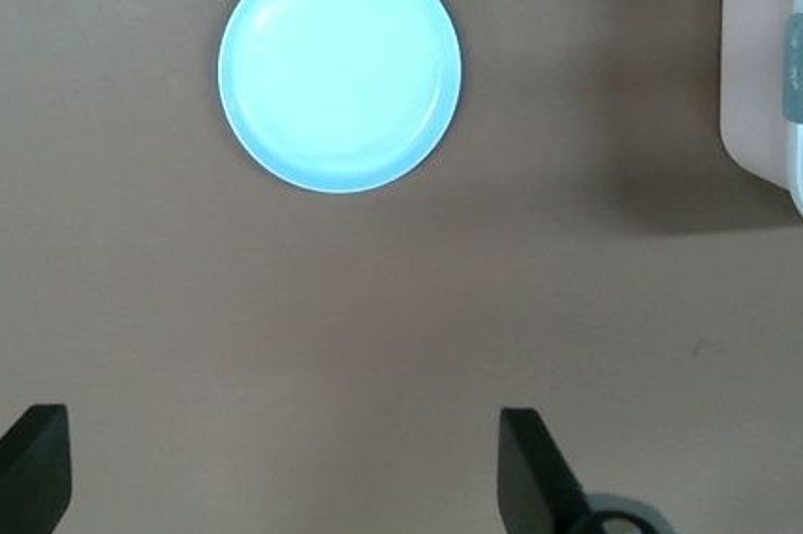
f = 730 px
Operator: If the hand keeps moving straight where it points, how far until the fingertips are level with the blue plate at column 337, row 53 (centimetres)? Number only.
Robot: 42
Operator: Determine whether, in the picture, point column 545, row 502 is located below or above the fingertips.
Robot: below
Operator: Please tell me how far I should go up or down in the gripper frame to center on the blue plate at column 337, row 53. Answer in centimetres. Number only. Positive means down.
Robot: -12
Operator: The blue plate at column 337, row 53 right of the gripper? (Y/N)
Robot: Y
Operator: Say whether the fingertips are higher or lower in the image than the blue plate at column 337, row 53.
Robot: lower
